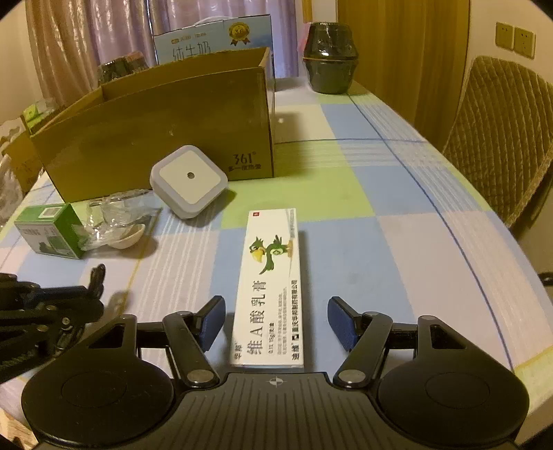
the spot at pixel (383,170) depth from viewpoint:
11.5 inches.
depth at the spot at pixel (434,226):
8.7 inches.
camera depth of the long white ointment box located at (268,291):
5.6 inches.
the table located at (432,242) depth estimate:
8.1 inches.
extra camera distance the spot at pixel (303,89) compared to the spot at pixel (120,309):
14.9 inches.
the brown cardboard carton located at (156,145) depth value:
9.9 inches.
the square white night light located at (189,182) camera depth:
9.3 inches.
